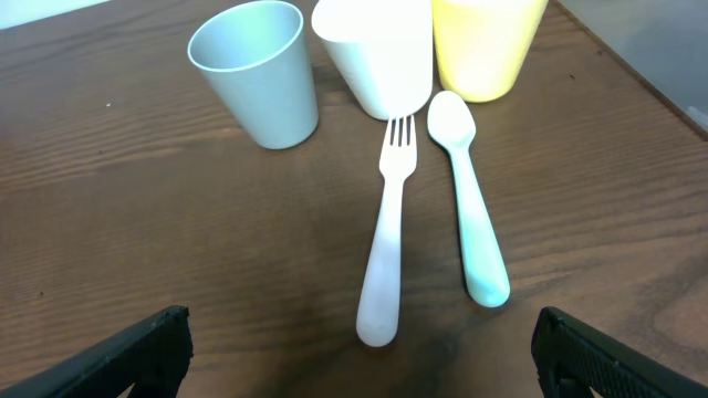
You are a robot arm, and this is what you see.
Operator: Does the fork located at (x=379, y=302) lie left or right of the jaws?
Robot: right
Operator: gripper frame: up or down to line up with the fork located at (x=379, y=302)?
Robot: down
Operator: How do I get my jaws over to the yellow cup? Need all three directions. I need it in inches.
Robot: right by 3.0 in, up by 2.8 in, forward by 6.7 in
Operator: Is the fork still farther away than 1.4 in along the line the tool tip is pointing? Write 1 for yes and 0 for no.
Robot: 1
